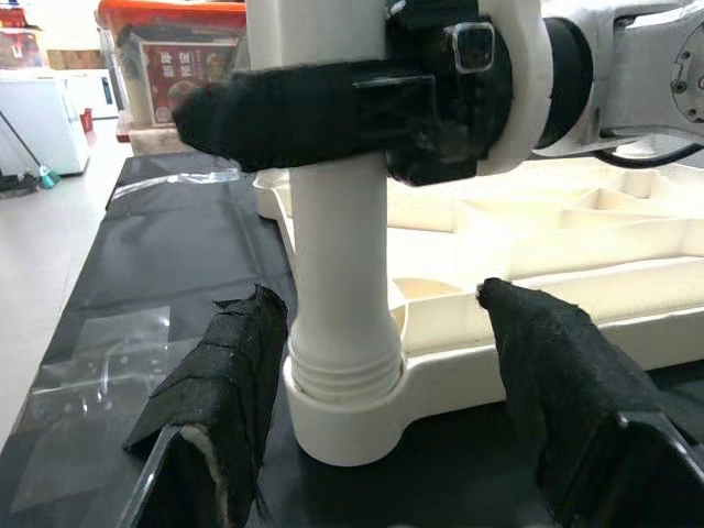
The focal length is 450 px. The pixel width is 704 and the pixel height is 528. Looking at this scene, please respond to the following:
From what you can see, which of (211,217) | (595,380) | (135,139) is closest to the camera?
(595,380)

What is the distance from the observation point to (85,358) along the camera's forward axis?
0.270 meters

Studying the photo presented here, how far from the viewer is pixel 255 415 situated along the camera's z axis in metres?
0.078

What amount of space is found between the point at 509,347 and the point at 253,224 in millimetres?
400

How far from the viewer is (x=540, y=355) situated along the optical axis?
0.252 ft

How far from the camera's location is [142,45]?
1.019 m

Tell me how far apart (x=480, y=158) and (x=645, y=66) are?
2.86 inches

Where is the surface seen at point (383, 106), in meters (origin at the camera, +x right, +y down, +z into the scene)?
(0.007, -0.041, 0.117)

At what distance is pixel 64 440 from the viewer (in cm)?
21.3

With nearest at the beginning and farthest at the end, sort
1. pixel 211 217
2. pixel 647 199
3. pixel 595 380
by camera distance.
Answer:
pixel 595 380, pixel 647 199, pixel 211 217

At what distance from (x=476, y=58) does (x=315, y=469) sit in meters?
0.171

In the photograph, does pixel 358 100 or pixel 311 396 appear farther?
pixel 311 396

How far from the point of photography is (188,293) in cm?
33.9

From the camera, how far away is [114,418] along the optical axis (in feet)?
0.741

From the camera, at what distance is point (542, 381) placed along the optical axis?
7.5 centimetres

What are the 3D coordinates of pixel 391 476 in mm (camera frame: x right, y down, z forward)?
(15, 91, 191)

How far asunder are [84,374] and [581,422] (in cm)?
27.2

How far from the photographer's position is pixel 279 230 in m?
0.429

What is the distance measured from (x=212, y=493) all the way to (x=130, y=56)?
3.958 feet

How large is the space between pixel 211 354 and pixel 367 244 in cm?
9.0

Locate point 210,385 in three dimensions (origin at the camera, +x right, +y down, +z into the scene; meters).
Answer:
(-0.022, 0.018, 0.067)

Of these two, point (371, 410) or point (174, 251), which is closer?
point (371, 410)

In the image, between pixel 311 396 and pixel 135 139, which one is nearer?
pixel 311 396
